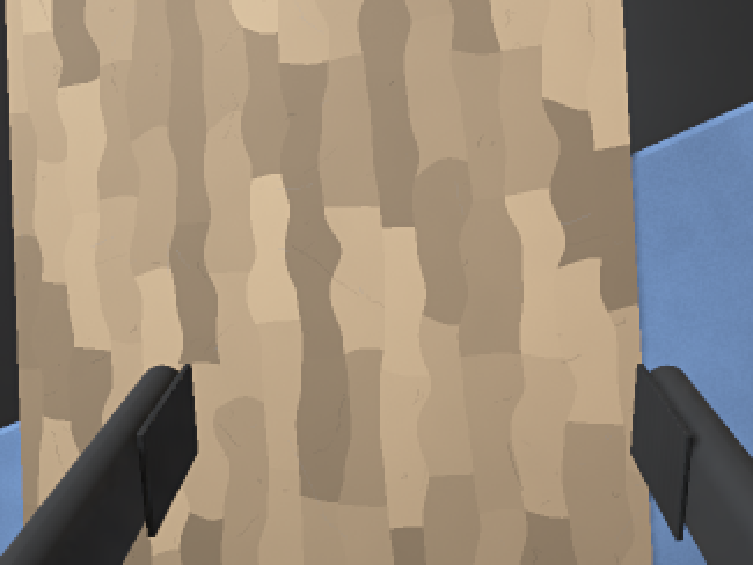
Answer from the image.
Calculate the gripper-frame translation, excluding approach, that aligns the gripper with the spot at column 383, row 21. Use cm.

0.9 cm to the left / 5.6 cm up

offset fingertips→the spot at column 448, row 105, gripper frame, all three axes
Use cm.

1.0 cm to the right / 3.2 cm up / 12.1 cm forward

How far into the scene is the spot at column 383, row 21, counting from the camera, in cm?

About 22.1 cm

